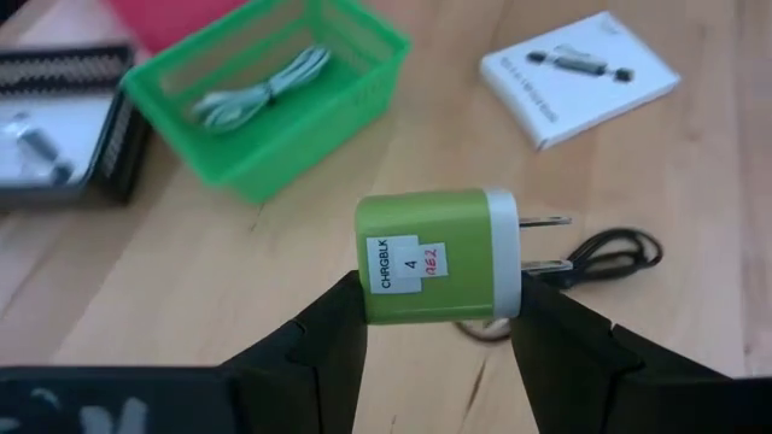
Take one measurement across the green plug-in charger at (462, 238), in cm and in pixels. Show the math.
Physical size ≈ 3.0 cm
Edge pixels: (460, 192), (467, 319)
Size in pixels = √((467 - 460)² + (319 - 192)²) = 127 px
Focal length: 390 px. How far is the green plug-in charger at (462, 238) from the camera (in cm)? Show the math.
Distance from the camera = focal length · physical size / size in pixels = 390 · 3.0 / 127 = 9.2 cm
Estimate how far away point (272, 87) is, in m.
0.288
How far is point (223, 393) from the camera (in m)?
0.036
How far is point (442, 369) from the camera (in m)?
0.217
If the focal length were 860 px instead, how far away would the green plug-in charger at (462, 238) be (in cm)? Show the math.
Distance from the camera = focal length · physical size / size in pixels = 860 · 3.0 / 127 = 20.3 cm
